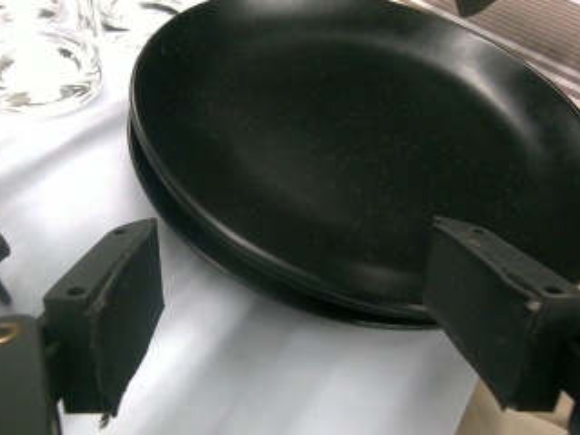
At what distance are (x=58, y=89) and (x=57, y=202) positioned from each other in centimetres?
6.5

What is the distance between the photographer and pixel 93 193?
0.173 m

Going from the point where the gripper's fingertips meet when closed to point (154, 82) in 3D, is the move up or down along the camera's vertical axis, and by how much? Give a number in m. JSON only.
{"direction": "up", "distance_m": 0.069}

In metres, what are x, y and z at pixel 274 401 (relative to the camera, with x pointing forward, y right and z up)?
(0.139, -0.006, -0.065)

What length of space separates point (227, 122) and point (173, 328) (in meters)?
0.100

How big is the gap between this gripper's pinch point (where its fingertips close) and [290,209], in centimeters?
5.4

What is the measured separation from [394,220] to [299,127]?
6.7 centimetres

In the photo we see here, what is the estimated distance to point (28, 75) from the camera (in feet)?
0.582

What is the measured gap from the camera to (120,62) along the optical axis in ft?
0.768

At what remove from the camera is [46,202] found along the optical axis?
16.5cm

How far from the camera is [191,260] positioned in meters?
0.165

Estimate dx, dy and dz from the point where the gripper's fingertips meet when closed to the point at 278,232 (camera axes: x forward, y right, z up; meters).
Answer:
(0.039, -0.004, 0.002)

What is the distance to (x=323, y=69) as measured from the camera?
23.6 centimetres

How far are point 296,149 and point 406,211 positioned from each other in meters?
0.059

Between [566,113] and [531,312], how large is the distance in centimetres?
19.2

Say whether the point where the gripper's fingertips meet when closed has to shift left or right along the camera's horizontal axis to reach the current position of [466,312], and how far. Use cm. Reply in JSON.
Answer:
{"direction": "right", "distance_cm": 3.6}

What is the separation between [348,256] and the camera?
155 millimetres

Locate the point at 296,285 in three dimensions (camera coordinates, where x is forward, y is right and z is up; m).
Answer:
(0.125, 0.002, -0.021)

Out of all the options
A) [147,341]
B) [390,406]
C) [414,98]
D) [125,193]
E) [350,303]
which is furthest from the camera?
[414,98]

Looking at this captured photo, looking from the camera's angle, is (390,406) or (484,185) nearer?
(390,406)

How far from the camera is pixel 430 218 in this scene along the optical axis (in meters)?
0.182

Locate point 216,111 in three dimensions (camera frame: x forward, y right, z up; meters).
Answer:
(0.192, -0.036, 0.052)

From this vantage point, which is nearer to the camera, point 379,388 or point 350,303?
point 350,303

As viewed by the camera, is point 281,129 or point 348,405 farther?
point 281,129

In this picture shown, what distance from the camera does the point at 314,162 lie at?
0.189 m

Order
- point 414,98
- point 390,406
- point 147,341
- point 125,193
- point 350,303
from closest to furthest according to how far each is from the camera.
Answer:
point 147,341
point 350,303
point 390,406
point 125,193
point 414,98

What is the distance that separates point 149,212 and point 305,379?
3.83 inches
